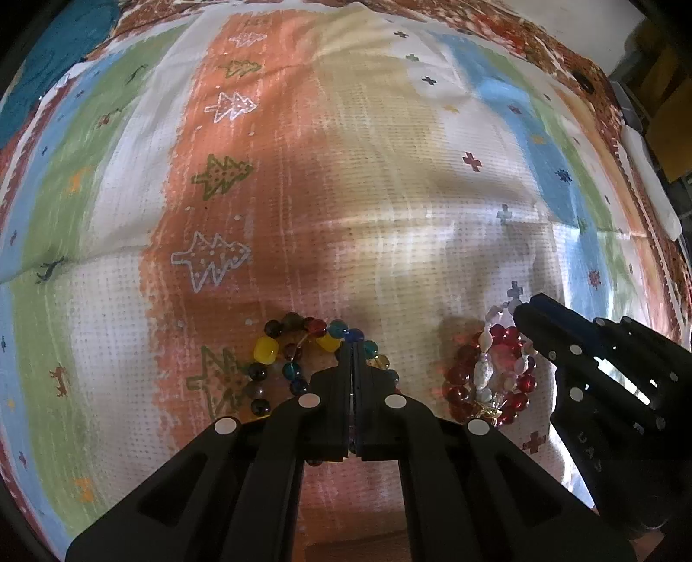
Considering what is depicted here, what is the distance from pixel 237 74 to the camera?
168 mm

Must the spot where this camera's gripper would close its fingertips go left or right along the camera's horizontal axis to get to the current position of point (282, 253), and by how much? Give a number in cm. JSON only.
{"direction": "left", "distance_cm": 3.5}

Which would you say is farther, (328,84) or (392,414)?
(328,84)

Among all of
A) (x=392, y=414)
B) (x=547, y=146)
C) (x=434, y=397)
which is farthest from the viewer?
(x=547, y=146)

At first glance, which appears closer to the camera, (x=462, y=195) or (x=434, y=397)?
(x=434, y=397)

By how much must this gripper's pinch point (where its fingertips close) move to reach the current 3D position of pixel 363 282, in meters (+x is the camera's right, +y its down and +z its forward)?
(0.007, -0.036, 0.014)

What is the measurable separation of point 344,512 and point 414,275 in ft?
0.49

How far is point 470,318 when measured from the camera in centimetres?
15.5

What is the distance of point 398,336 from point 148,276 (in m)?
0.14

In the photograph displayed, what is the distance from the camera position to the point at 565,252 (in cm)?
18.1

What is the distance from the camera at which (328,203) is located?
0.15 meters

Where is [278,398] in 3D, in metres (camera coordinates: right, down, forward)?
(-0.037, 0.058, 0.124)

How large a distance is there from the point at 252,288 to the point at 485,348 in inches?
5.49

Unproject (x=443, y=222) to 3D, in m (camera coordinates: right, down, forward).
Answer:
(0.058, -0.039, 0.156)

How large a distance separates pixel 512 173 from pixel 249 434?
0.26 metres

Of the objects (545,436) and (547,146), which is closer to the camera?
(545,436)

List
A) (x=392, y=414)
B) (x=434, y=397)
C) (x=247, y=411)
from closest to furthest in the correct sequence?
(x=392, y=414) < (x=247, y=411) < (x=434, y=397)

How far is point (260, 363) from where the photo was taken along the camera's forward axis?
124 millimetres

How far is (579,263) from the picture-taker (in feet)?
0.63

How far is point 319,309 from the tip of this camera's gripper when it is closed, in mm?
28

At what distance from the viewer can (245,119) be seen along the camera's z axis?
0.523ft

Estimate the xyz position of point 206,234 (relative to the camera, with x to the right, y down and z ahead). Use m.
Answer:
(-0.079, -0.028, 0.129)

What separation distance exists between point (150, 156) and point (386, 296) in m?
0.20

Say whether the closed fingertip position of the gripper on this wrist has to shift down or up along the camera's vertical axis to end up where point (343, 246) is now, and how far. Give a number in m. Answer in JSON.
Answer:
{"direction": "up", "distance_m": 0.055}

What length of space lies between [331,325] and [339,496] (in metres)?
0.10

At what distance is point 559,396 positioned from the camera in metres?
0.08

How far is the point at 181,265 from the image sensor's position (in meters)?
0.12
